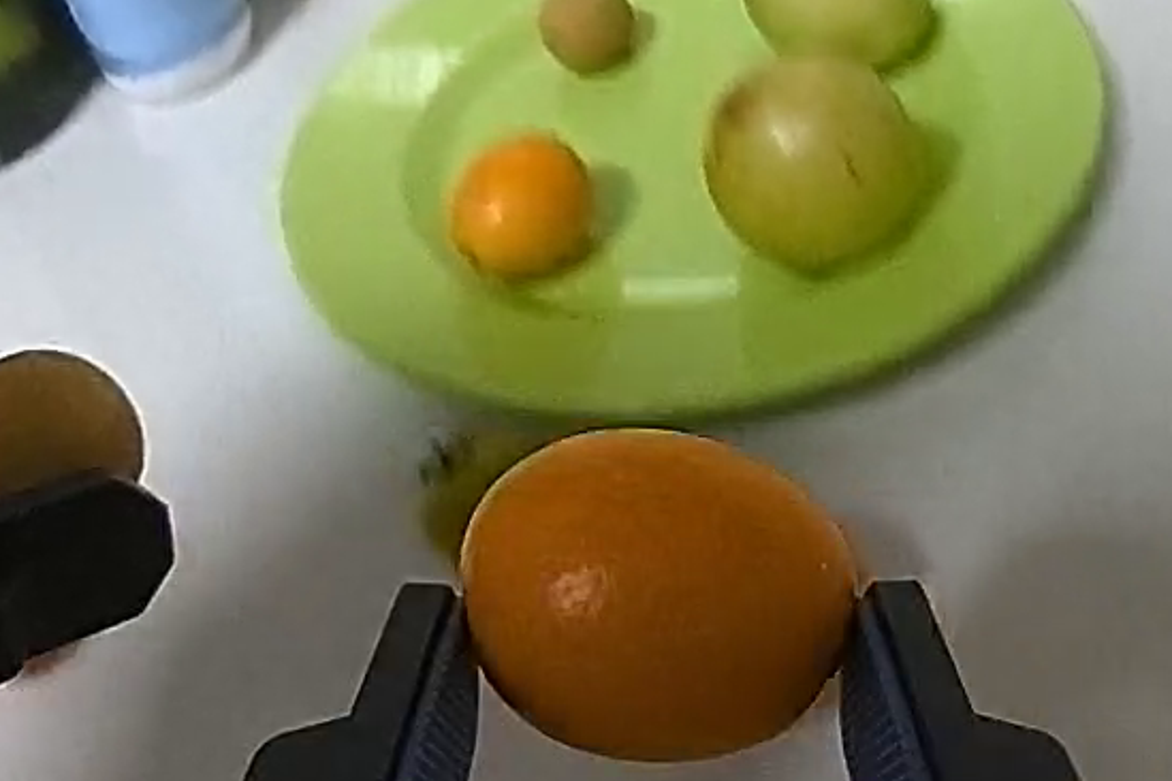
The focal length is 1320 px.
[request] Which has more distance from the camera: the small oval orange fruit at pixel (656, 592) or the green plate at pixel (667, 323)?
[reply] green plate
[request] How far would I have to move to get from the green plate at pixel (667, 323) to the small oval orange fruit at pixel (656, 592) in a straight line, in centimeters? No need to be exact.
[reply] 20
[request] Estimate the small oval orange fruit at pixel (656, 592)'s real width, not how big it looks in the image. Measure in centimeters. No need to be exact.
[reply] 3
